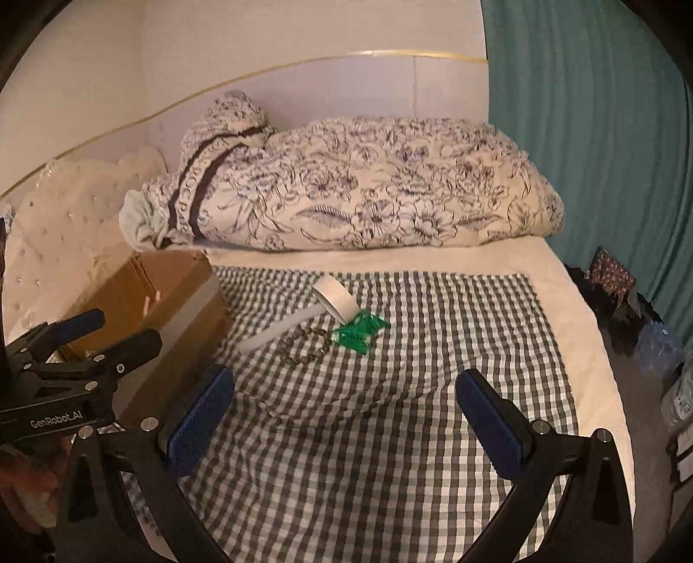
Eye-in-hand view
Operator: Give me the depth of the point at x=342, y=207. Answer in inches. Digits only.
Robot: 22.2
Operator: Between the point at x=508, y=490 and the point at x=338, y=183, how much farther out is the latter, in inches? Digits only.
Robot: 15.1
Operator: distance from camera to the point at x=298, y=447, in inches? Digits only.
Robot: 10.8
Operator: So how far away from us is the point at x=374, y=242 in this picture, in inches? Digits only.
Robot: 22.7
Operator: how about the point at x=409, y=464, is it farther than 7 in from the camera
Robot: yes
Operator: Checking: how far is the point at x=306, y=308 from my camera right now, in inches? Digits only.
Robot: 18.0
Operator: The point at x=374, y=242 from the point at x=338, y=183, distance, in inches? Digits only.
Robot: 6.3
